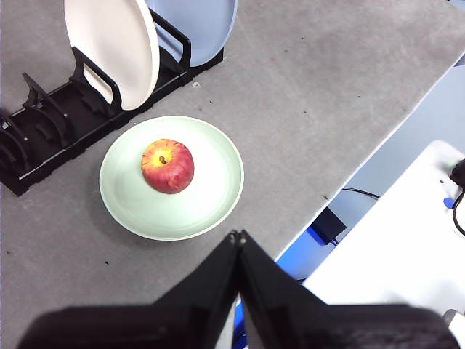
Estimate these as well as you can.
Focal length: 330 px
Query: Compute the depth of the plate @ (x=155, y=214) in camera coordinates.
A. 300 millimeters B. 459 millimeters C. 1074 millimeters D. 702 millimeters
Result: B. 459 millimeters
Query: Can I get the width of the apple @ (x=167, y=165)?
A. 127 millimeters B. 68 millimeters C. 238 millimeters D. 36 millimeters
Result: B. 68 millimeters
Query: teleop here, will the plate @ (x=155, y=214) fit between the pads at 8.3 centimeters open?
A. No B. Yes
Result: A. No
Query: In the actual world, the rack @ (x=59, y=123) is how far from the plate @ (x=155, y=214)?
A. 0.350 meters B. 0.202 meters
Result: B. 0.202 meters
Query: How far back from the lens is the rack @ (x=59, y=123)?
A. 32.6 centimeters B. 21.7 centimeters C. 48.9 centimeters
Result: C. 48.9 centimeters
